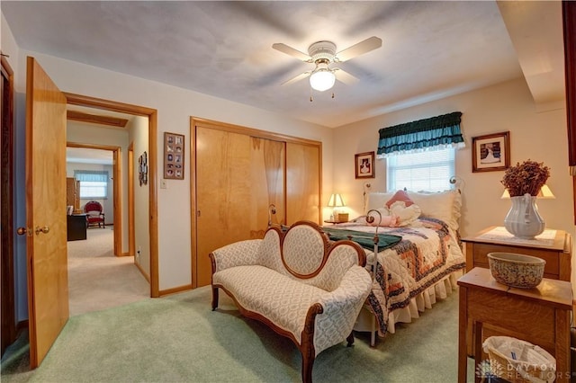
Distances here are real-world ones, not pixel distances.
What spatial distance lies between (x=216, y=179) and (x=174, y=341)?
1969 mm

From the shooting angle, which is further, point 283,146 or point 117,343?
point 283,146

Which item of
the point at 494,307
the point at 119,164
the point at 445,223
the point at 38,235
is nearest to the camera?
the point at 494,307

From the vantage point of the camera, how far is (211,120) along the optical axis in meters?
3.39

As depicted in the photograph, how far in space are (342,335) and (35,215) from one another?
7.20 ft

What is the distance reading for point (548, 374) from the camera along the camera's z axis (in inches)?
43.5

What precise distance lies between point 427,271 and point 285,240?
1389 millimetres

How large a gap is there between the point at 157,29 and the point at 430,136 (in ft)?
11.3

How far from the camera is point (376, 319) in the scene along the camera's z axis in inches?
74.1

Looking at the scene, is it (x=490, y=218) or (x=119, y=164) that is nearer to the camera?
(x=490, y=218)

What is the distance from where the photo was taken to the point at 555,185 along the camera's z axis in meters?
2.66

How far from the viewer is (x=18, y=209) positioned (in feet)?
7.00

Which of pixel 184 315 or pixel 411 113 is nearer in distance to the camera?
pixel 184 315

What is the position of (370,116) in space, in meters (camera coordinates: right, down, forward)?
(1.40, -1.28, 4.30)

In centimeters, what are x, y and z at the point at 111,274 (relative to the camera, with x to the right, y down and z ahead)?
(-263, 124, 377)

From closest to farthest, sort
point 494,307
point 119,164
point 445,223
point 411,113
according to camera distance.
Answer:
1. point 494,307
2. point 445,223
3. point 411,113
4. point 119,164

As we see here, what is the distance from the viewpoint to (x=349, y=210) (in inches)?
185

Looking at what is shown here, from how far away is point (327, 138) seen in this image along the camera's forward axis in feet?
16.1

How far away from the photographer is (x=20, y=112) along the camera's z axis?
2.14m

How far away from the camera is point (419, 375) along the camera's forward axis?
1.61m

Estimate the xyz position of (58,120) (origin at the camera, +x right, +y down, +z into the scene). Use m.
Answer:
(-1.96, -0.61, 2.17)

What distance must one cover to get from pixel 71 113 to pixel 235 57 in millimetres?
3203

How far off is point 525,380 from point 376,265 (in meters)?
0.94
